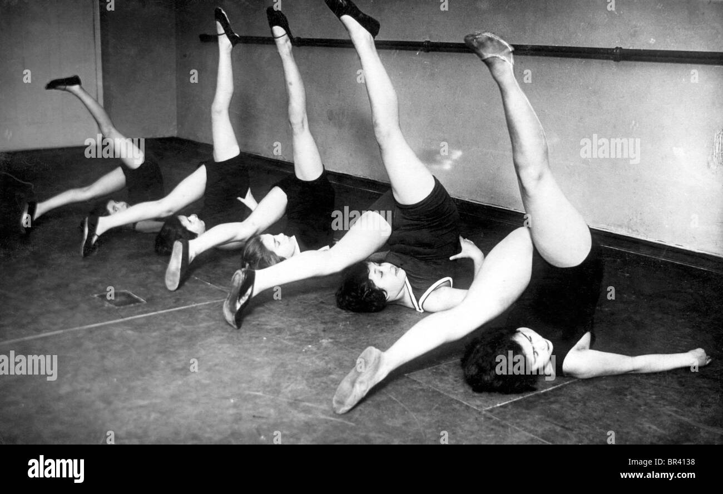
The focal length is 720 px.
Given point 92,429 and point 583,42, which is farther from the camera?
point 583,42

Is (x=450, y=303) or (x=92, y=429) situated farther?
(x=450, y=303)

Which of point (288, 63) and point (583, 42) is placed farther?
point (583, 42)

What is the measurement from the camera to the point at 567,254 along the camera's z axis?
2346 millimetres

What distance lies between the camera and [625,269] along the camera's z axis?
3.75 m

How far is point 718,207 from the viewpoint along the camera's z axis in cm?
385

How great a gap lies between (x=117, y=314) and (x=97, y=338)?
0.85 feet

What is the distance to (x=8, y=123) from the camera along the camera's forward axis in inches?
252

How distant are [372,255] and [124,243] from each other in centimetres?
160

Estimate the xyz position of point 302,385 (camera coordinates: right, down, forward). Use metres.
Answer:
(-0.20, 0.46, 2.41)

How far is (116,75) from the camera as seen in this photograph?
7.00m

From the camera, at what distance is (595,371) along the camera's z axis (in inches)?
97.5

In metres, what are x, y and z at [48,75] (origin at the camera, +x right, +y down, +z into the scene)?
(-2.84, -1.56, 6.49)

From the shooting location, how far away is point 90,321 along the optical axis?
2.90 m

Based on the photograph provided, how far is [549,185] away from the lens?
2293 mm

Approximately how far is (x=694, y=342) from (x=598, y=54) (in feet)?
6.37

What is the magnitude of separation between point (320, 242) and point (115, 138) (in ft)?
4.73

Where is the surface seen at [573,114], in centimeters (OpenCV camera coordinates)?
(128, -80, 433)

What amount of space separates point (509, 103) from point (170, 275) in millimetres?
1791

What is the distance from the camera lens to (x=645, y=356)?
2551 millimetres

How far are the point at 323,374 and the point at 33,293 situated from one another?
1.52 meters
